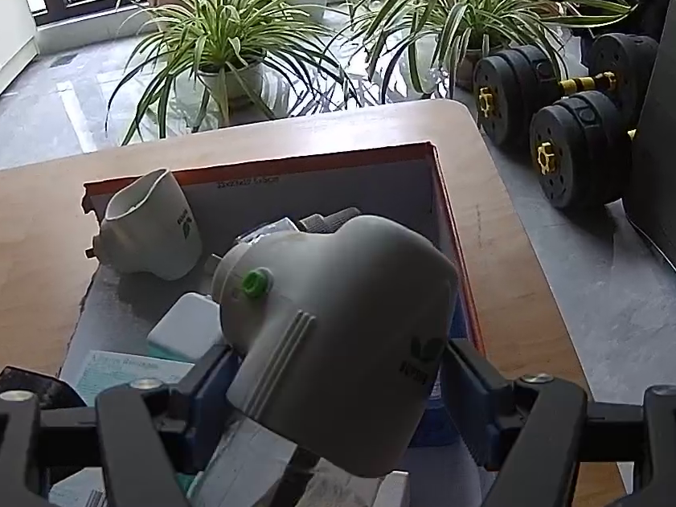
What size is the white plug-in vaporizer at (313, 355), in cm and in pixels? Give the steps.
True span ≈ 4.9 cm
Edges: (279, 435), (374, 216)
Apparent span = √((374 - 279)² + (435 - 216)²) = 239 px
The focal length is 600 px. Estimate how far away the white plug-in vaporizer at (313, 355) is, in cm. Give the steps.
Depth = focal length · true span / apparent span = 600 · 4.9 / 239 = 12.3 cm
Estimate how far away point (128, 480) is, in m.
0.065
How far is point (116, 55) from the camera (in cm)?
174.7
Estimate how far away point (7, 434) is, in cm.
7.3
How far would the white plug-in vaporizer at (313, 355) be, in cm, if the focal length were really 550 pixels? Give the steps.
Depth = focal length · true span / apparent span = 550 · 4.9 / 239 = 11.3 cm
